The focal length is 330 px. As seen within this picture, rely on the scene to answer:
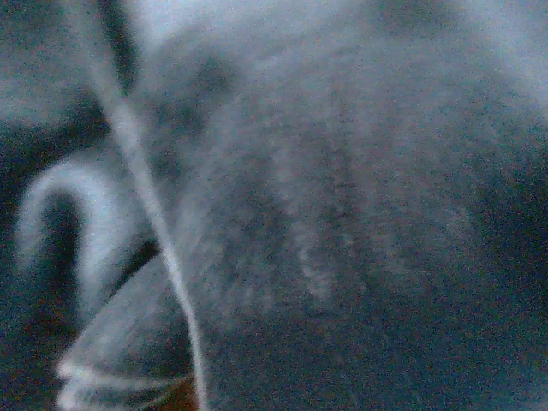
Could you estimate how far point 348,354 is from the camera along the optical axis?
0.202ft

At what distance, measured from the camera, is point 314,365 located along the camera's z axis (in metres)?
0.060

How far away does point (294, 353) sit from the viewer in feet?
0.198

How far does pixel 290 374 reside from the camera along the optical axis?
0.059 metres

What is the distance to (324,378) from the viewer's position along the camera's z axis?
58 mm

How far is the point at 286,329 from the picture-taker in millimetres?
62

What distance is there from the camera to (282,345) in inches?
2.39

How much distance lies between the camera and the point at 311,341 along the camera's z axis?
6.2 centimetres

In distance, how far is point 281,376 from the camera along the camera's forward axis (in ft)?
0.194
